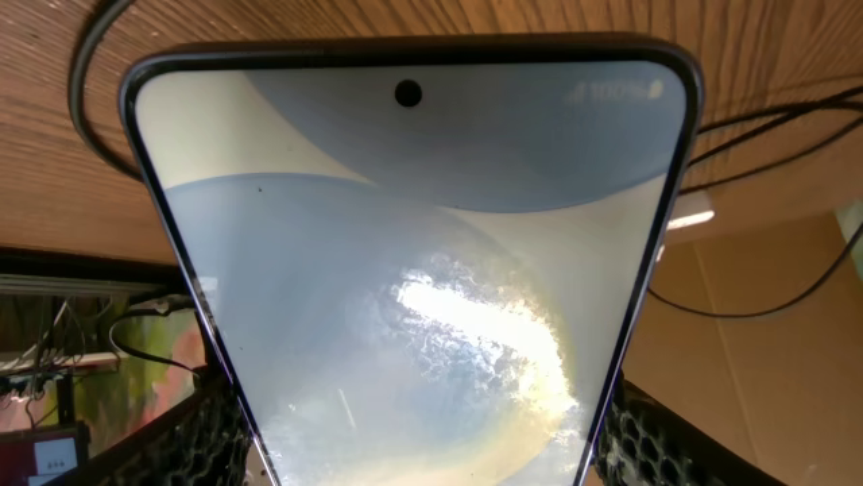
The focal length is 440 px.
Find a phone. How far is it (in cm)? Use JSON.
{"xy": [411, 186], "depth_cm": 6.2}
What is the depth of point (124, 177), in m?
0.233
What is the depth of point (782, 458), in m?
0.719
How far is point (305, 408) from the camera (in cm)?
8.7
